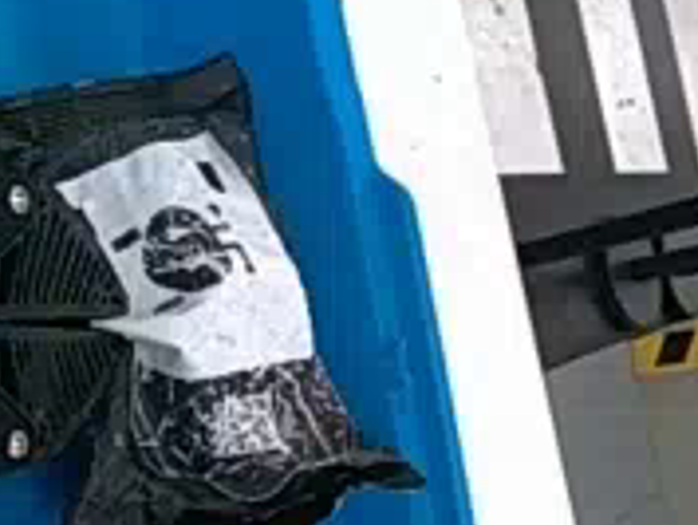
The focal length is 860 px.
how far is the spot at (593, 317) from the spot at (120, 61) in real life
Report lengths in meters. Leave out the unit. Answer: 1.99
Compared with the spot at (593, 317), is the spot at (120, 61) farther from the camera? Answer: Nope.
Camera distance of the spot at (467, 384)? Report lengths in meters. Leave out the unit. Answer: 0.37
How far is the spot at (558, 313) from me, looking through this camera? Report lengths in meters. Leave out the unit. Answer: 1.99
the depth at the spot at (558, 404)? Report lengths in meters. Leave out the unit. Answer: 1.91
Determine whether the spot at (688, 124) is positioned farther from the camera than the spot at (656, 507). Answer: Yep.
